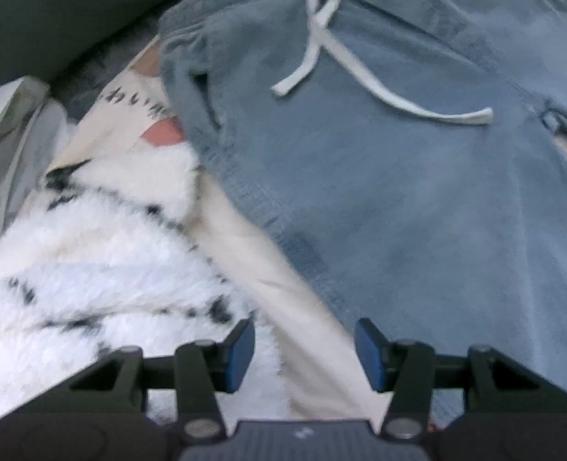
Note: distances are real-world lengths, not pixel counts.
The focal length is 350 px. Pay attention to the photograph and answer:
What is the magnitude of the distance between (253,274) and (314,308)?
0.05 meters

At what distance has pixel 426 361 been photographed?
0.263 ft

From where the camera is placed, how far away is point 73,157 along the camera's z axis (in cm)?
24.2

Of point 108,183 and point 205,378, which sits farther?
point 108,183

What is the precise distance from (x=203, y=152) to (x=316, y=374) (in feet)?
0.62

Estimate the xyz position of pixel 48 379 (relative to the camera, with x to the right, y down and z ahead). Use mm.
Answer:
(-105, 65, 113)

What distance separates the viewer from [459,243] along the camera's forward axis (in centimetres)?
23.5

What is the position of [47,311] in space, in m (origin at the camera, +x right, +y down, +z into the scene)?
(-0.112, 0.038, 0.129)

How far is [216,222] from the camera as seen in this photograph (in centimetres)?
25.4

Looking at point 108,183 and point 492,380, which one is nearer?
point 492,380

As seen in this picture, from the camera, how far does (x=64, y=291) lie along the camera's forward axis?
0.14 meters

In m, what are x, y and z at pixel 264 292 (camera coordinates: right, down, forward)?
(-0.014, 0.046, 0.246)

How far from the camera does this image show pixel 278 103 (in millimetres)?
262

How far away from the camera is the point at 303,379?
0.775 feet

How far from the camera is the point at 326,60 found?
0.26 metres

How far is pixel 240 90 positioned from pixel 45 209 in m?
0.17

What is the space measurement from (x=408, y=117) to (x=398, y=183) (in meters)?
0.06

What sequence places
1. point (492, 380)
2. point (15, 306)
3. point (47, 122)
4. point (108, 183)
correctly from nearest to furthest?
point (492, 380)
point (15, 306)
point (108, 183)
point (47, 122)

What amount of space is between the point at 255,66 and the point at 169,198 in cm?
13.2

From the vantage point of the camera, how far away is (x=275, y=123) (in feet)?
0.85

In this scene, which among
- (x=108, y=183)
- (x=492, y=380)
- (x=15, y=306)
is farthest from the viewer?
(x=108, y=183)

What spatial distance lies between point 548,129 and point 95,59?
0.47 m

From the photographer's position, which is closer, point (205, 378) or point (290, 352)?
point (205, 378)
